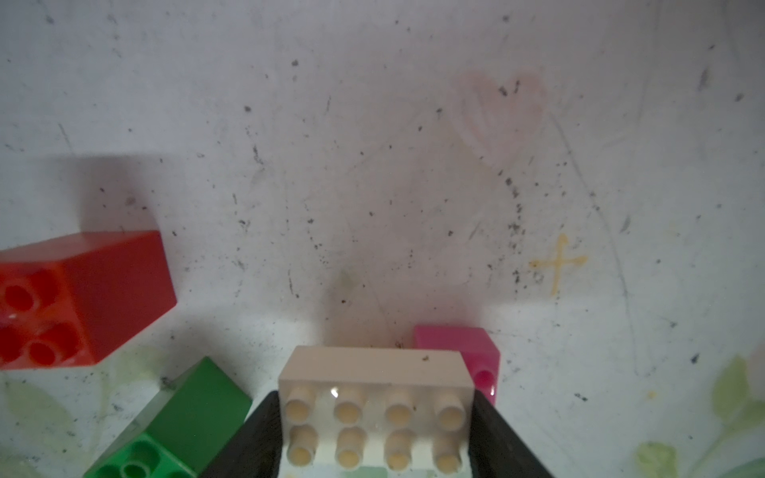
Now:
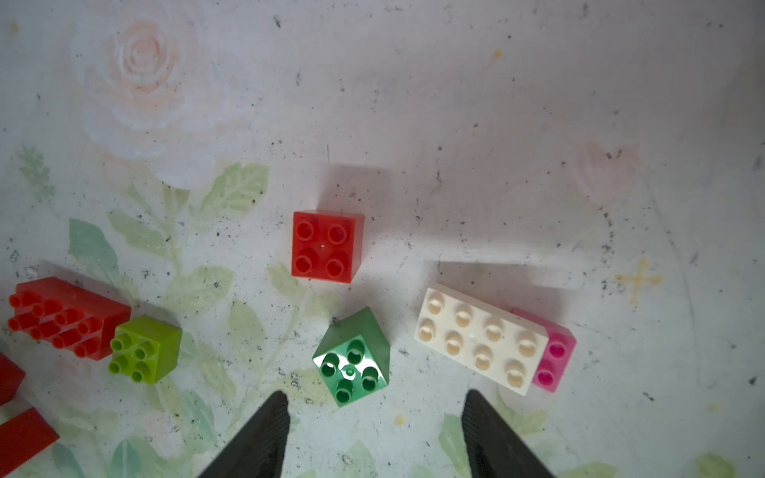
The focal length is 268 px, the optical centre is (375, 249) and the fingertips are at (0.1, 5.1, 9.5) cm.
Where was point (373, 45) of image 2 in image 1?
out of view
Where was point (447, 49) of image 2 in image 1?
out of view
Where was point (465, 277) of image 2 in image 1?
[331, 296]
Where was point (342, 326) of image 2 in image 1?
[177, 387]
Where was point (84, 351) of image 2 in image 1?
out of view
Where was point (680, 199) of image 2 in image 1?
[604, 145]
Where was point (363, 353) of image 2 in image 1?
[154, 460]
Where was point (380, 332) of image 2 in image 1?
[232, 385]
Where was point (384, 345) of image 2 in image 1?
[240, 402]
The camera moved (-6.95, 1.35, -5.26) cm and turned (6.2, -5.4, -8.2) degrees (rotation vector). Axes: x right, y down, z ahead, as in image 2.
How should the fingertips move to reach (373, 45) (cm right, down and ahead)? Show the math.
Same point in image 1: out of view, so can't triangulate
Depth by eye ≈ 15.4 cm
Right of the camera ≈ -0.1 cm
Down from the camera ≈ -10.9 cm
Offset = (right, down, depth) - fingertips = (-0.1, -10.9, 15.4) - (0.1, 5.1, 9.5) = (-0.2, -16.0, 5.9) cm
Between the fingers? no
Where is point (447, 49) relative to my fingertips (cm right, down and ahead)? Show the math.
Same point in image 1: out of view, so can't triangulate
Depth by eye ≈ 15.1 cm
Right of the camera ≈ 4.1 cm
Down from the camera ≈ -10.5 cm
Offset = (right, down, depth) - fingertips = (4.1, -10.5, 15.1) - (0.1, 5.1, 9.5) = (4.0, -15.6, 5.6) cm
Between the fingers? no
